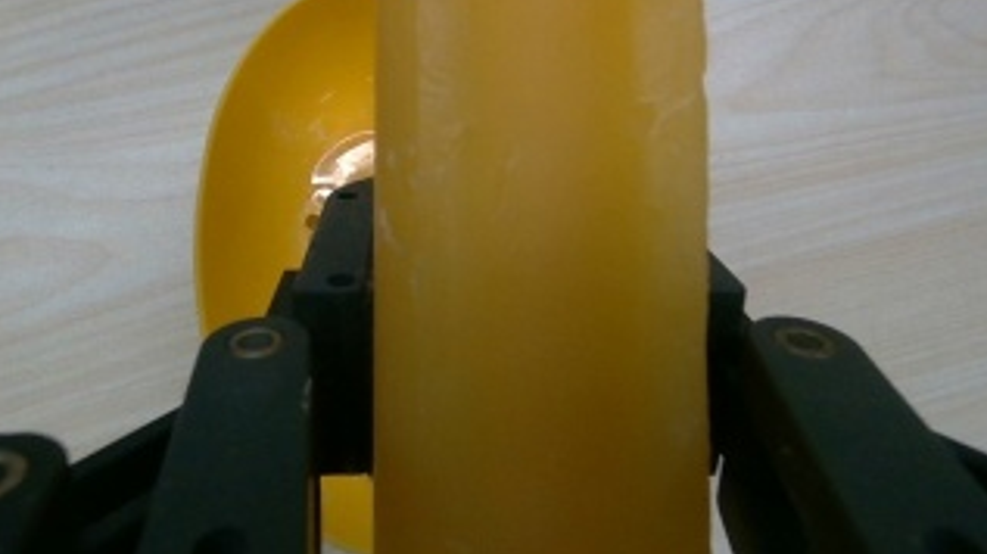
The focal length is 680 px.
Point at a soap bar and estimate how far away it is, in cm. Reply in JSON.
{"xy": [540, 262], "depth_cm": 6.4}
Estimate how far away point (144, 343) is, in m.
0.19
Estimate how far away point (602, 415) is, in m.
0.06
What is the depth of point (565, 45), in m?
0.07
